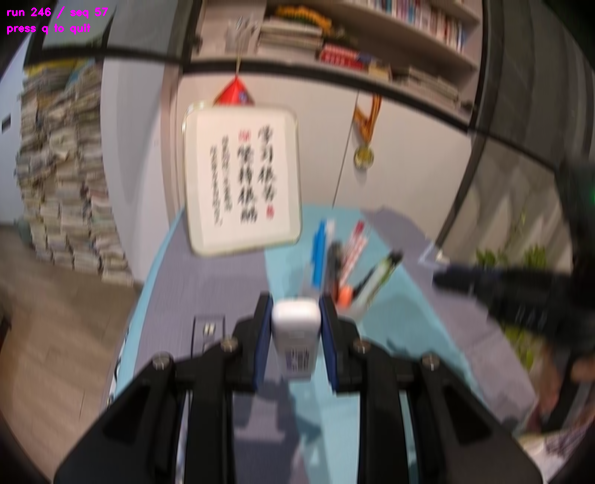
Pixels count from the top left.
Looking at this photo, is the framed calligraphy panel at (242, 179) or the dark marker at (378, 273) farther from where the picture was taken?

The framed calligraphy panel

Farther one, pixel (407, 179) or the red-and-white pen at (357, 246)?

Pixel (407, 179)

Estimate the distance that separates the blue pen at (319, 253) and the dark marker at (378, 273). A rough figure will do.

7 centimetres

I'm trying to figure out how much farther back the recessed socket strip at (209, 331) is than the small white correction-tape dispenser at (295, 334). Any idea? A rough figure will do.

13 centimetres

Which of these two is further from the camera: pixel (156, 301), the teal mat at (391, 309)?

The teal mat at (391, 309)

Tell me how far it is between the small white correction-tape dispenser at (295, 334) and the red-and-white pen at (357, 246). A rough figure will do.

14 centimetres

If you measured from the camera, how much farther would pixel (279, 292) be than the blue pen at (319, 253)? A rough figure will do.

9 centimetres

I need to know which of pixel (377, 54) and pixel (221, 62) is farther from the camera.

Pixel (377, 54)

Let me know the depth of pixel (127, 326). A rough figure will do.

69 centimetres

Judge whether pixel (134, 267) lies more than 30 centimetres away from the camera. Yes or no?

Yes

